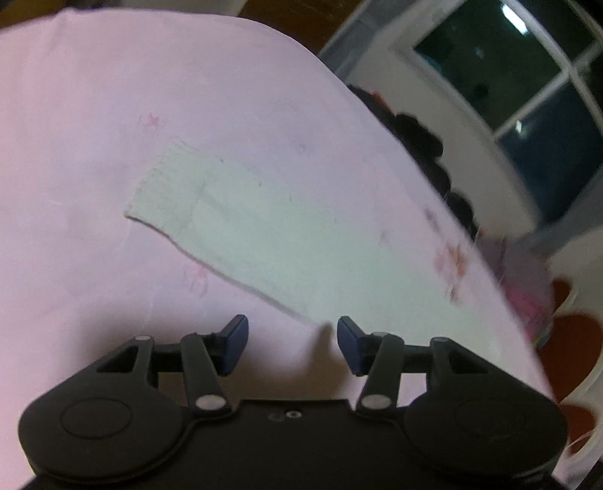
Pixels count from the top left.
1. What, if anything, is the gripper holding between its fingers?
The gripper is not holding anything between its fingers.
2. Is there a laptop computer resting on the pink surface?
No, there is no laptop computer on the pink surface.
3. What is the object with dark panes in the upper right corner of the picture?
A window
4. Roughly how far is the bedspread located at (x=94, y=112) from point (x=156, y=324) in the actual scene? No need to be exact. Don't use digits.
one hundred forty-two millimetres
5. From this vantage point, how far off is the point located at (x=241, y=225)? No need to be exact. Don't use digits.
one hundred sixty-one millimetres
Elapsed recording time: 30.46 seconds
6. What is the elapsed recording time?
30.46 seconds
